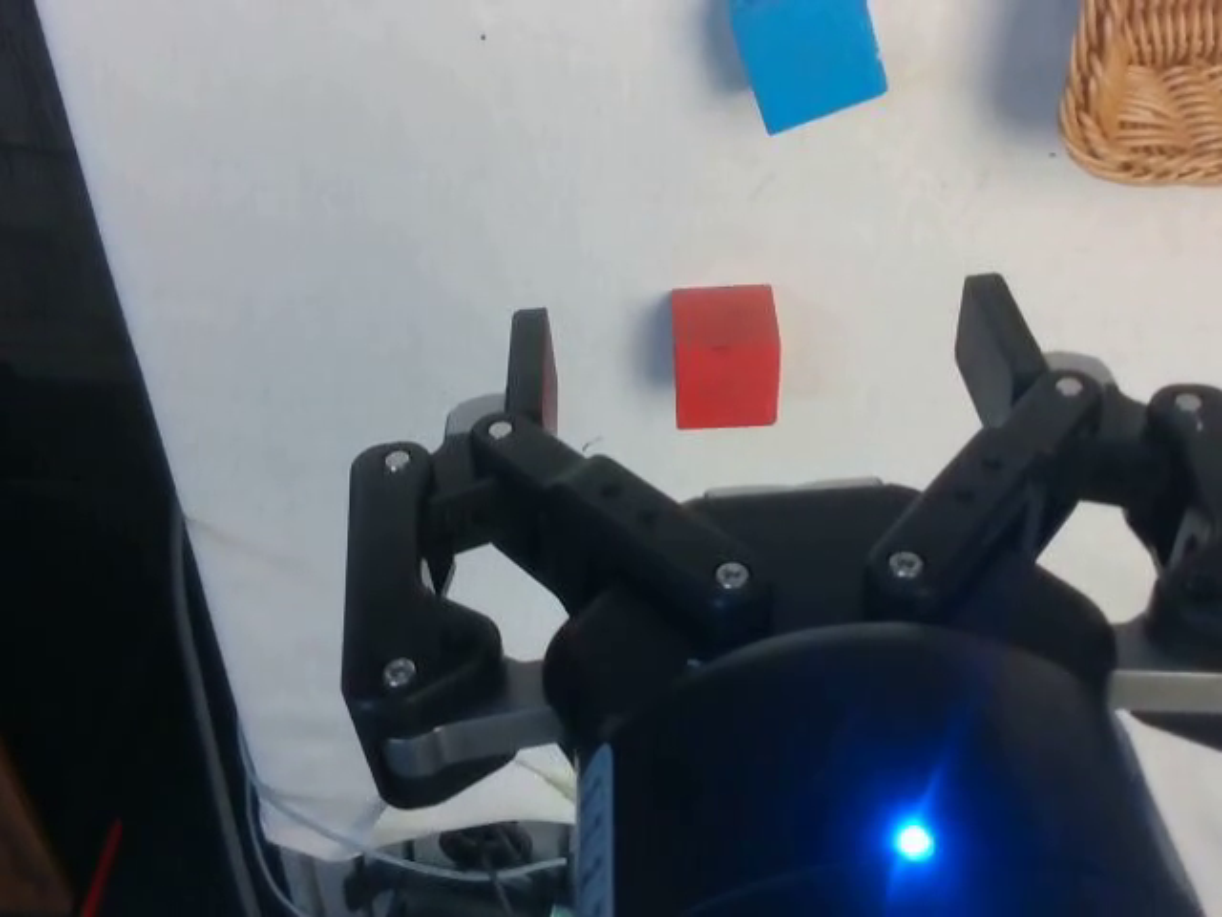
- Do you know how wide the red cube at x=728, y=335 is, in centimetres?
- The red cube at x=728, y=335: about 4.8 cm.
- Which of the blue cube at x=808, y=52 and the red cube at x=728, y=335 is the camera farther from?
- That would be the red cube.
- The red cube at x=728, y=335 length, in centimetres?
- I'd guess 6.8 cm.
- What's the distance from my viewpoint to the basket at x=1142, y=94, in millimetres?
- 456 mm or so.
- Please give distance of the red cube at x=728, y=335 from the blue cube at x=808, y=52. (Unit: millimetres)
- approx 138 mm
